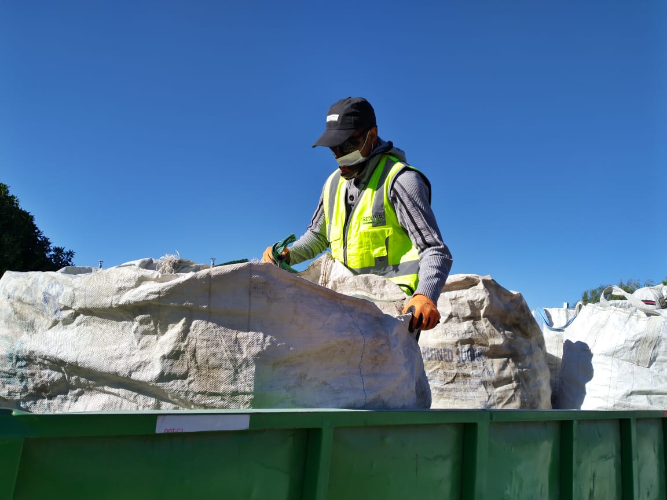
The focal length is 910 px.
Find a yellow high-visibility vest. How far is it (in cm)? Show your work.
Location: (371, 228)
Opposite edges: (339, 171), (408, 294)
Apparent size = √((408 − 339)² + (294 − 171)²) = 141 px
Physical size ≈ 54.3 cm
Distance = focal length × physical size ÷ apparent size = 910 × 54.3 ÷ 141 = 350.4 cm
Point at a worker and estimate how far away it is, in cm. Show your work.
Location: (376, 213)
Opposite edges: (330, 107), (426, 329)
Apparent size = √((426 − 330)² + (329 − 107)²) = 242 px
Physical size ≈ 91.9 cm
Distance = focal length × physical size ÷ apparent size = 910 × 91.9 ÷ 242 = 345.6 cm
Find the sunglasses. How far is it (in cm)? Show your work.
Location: (349, 144)
Opposite edges: (333, 153), (369, 129)
Apparent size = √((369 − 333)² + (153 − 129)²) = 43 px
Physical size ≈ 16.4 cm
Distance = focal length × physical size ÷ apparent size = 910 × 16.4 ÷ 43 = 347.1 cm
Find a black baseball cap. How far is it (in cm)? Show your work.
Location: (346, 121)
Opposite edges: (312, 147), (369, 102)
Apparent size = √((369 − 312)² + (147 − 102)²) = 73 px
Physical size ≈ 27.0 cm
Distance = focal length × physical size ÷ apparent size = 910 × 27.0 ÷ 73 = 336.6 cm
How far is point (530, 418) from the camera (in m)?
2.988
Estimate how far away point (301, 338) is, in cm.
263.5
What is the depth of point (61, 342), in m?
2.616
